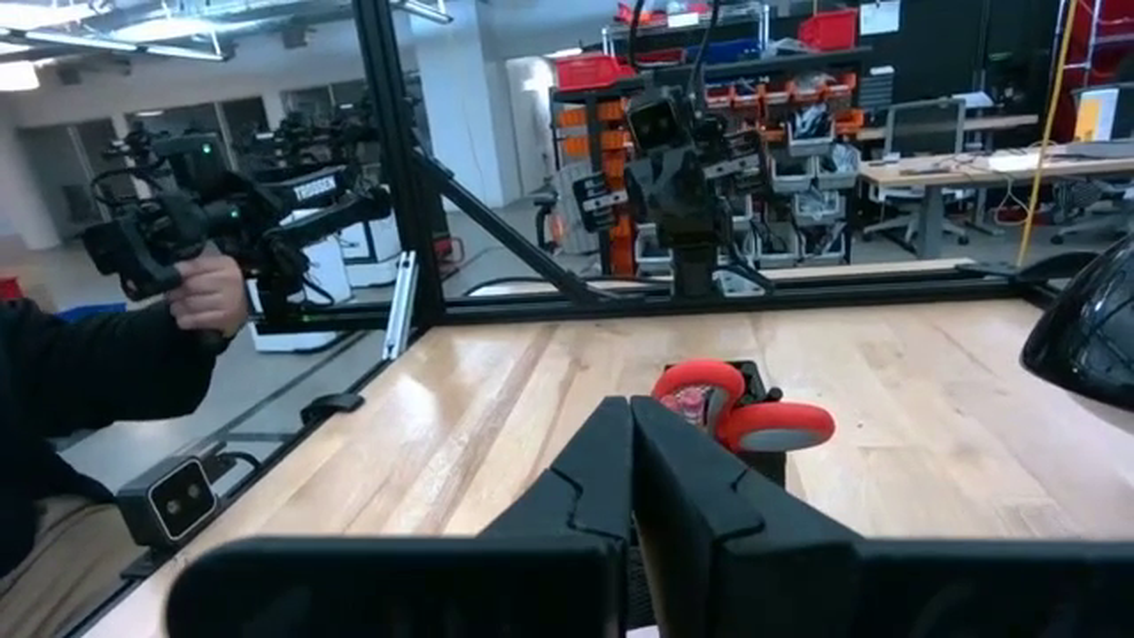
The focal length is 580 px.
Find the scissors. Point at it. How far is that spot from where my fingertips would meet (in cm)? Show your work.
Where the fingertips would meet: at (624, 419), depth ≈ 10.9 cm
Scissors: at (757, 424), depth ≈ 21.8 cm
Ahead = object depth − fingertip depth = 21.8 − 10.9 = 10.9 cm
Right of the fingertips ≈ 6.1 cm
Down from the fingertips ≈ 2.1 cm
Total distance = √(ahead² + right² + down²) = √(10.9² + 6.1² + 2.1²) = 12.7 cm
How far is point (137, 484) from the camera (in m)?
0.374
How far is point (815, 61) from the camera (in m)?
2.088
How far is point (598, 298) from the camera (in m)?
0.733
